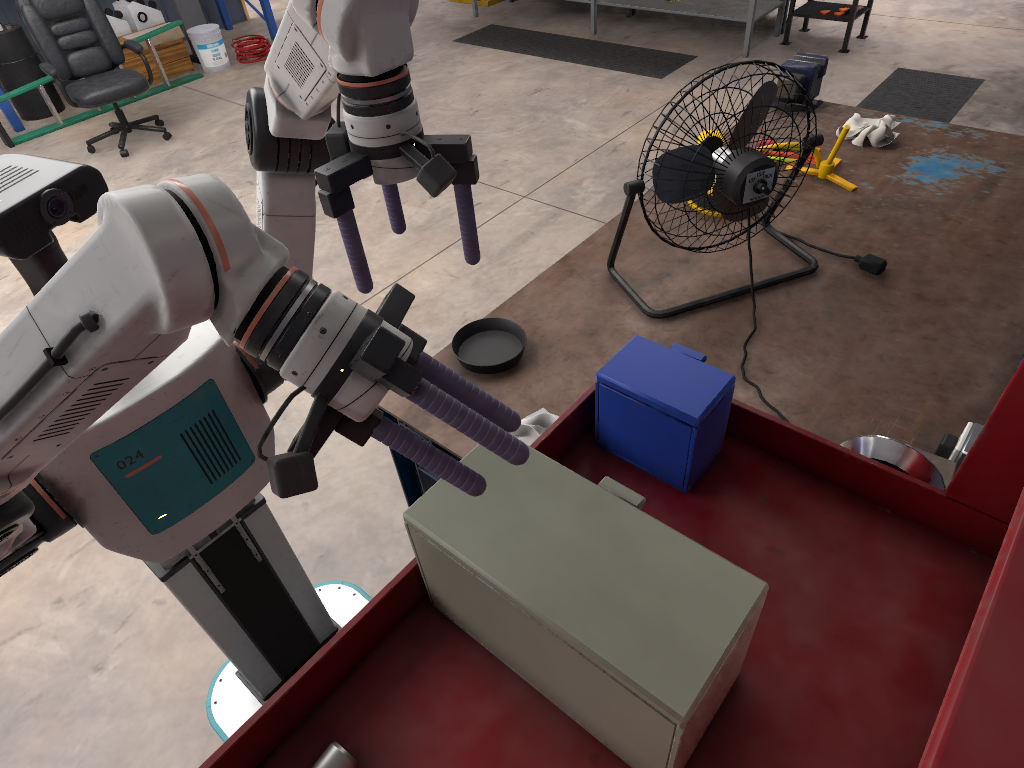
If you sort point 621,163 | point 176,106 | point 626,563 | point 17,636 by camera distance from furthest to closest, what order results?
point 176,106
point 621,163
point 17,636
point 626,563

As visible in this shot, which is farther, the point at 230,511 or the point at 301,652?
the point at 301,652

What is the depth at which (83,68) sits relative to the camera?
5063 mm

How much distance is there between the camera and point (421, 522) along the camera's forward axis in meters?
0.530

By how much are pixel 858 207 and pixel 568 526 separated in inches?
76.37

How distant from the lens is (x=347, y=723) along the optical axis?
0.566 metres

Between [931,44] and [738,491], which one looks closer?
[738,491]

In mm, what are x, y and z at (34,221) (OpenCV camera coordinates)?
(-521, -177, 720)

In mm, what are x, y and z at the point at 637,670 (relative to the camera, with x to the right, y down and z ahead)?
(82, 187, 430)

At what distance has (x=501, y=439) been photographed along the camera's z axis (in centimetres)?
43.8

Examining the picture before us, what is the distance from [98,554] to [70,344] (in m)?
2.471

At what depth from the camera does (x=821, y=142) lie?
168.2 centimetres

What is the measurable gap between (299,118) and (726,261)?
4.593 feet

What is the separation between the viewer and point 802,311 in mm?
1690

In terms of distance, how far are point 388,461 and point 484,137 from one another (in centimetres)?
308.0

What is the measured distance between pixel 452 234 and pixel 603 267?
2.131 metres

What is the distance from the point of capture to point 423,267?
364.6 centimetres

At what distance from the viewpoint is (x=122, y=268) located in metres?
0.384

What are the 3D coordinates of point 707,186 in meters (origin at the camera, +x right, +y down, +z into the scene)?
(0.466, -0.471, 1.572)

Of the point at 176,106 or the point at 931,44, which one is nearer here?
the point at 931,44

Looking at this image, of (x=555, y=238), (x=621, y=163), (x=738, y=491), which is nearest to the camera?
(x=738, y=491)

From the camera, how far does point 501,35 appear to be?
6614 mm

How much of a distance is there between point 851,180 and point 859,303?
2.237ft
